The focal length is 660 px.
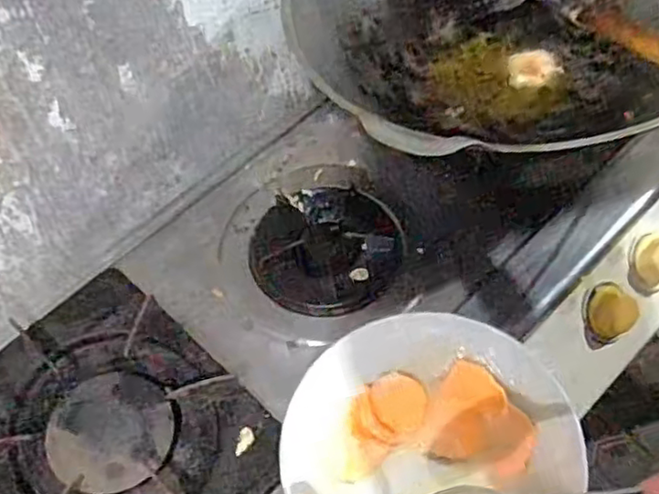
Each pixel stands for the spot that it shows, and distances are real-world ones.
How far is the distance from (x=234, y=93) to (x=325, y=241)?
212 mm

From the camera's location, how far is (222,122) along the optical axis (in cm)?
75.3

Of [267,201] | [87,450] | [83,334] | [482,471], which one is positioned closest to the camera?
[482,471]

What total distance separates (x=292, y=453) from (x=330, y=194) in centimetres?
35.3

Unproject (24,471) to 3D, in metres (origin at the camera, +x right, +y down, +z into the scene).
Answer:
(-0.243, 0.182, 0.532)

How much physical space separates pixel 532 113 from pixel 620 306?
207mm

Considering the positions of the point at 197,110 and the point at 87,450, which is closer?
the point at 87,450

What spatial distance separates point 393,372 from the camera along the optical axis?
38.9cm

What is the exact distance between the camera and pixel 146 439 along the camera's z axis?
0.528 meters

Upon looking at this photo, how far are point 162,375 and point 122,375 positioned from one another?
3.2 cm

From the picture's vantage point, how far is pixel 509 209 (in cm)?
62.3

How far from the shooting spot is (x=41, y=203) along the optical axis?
0.657 m

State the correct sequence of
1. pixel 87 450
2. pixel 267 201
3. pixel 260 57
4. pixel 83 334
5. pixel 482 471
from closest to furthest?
pixel 482 471
pixel 87 450
pixel 83 334
pixel 267 201
pixel 260 57

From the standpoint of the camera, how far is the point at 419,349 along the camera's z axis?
0.392 meters

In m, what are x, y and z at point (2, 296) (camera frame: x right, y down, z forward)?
(-0.322, 0.054, 0.685)

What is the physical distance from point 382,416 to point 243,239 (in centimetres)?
30.6

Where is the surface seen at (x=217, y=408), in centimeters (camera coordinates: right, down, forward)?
(-9.2, 13.7, 54.8)

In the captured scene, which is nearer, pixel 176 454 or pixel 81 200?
pixel 176 454

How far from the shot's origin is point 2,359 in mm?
576

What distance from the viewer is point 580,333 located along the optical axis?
0.627m

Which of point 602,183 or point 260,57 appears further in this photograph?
point 260,57

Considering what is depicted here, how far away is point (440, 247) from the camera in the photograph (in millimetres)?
621

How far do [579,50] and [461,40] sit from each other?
0.120 metres
